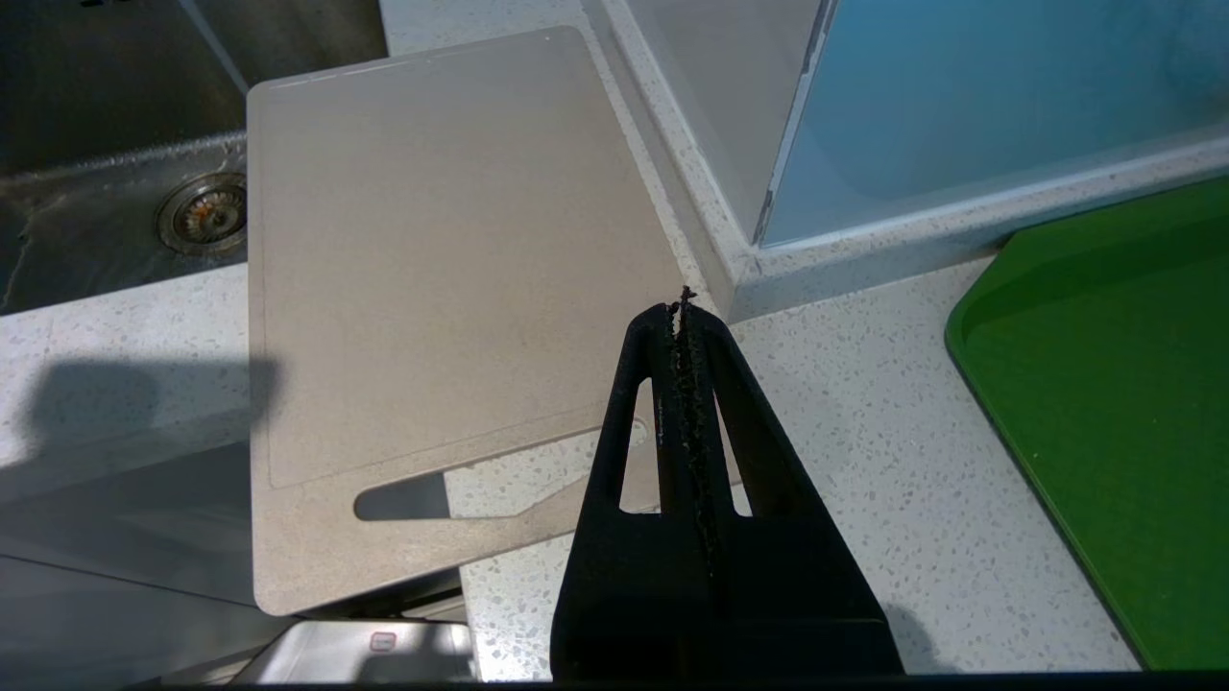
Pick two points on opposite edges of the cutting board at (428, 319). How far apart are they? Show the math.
True size ≈ 24.7 cm
Endpoints: (252, 352), (679, 272)
Size in pixels = √((679 - 252)² + (352 - 272)²) = 434 px
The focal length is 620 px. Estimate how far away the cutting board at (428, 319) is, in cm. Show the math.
Depth = focal length · true size / size in pixels = 620 · 24.7 / 434 = 35.3 cm
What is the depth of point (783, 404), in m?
0.332
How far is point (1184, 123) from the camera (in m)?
0.346
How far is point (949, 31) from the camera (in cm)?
23.0
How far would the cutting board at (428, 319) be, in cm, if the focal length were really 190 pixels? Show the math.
Depth = focal length · true size / size in pixels = 190 · 24.7 / 434 = 10.8 cm
